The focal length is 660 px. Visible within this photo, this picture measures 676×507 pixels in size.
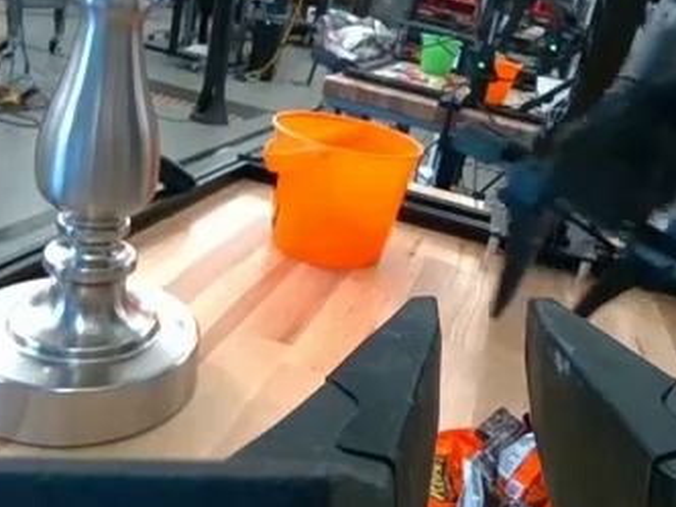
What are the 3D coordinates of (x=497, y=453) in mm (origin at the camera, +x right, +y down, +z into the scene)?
(92, 114, 375)

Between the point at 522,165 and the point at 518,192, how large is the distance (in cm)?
1.5

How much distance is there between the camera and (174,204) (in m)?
0.682

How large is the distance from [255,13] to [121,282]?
560.9cm

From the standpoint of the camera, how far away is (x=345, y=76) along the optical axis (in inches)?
78.68

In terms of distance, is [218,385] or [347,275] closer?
[218,385]

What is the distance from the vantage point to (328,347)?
1.648ft

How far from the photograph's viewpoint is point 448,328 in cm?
56.5

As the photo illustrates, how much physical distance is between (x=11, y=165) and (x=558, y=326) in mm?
3732

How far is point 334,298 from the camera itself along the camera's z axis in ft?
1.901

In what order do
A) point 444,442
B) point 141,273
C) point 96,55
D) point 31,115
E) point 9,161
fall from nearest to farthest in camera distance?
point 96,55, point 444,442, point 141,273, point 9,161, point 31,115

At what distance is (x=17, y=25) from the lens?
4822 mm

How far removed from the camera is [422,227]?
2.669ft

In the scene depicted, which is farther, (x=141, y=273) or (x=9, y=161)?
(x=9, y=161)

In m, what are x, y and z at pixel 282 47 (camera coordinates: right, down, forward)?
(-0.474, -1.794, 5.774)

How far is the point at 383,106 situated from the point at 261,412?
1597 mm

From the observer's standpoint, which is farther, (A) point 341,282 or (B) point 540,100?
(B) point 540,100

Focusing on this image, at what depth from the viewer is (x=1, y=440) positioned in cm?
36.4

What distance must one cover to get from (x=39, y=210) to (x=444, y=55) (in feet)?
6.176

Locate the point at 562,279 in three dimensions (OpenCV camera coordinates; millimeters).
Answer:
(255, 30, 724)

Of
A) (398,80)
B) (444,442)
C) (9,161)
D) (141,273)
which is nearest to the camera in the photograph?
(444,442)

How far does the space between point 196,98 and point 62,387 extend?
518.9cm

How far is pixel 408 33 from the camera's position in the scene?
2.461 metres
